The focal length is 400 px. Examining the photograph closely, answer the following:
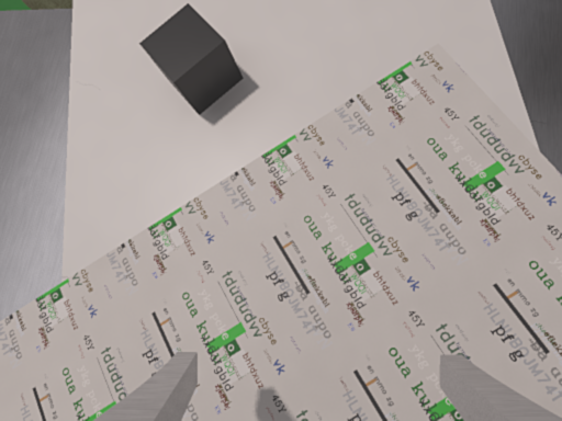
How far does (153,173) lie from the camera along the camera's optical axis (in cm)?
21.9

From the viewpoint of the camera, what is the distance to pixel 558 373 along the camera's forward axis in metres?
0.16

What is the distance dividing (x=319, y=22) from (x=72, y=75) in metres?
0.15

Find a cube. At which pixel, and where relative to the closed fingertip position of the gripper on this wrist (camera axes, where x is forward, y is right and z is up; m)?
[193,58], offset (0.057, -0.055, 0.127)

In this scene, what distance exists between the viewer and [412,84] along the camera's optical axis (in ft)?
0.67

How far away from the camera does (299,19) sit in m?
0.23

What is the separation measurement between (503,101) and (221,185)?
14.5cm

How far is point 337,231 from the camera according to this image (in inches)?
7.54

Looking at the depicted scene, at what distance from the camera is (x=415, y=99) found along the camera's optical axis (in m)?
0.20

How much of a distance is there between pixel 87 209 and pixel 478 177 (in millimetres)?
201

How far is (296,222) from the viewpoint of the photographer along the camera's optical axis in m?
0.20

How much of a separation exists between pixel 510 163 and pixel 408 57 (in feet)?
0.24

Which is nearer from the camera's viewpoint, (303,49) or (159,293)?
(159,293)

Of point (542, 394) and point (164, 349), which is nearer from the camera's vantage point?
point (542, 394)

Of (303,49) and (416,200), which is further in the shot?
(303,49)

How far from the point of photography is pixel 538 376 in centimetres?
16.1

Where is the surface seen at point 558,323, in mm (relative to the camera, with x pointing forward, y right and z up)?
(164, 113, -46)

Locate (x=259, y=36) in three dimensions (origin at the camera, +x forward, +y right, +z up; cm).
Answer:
(23.0, -1.2, 10.0)
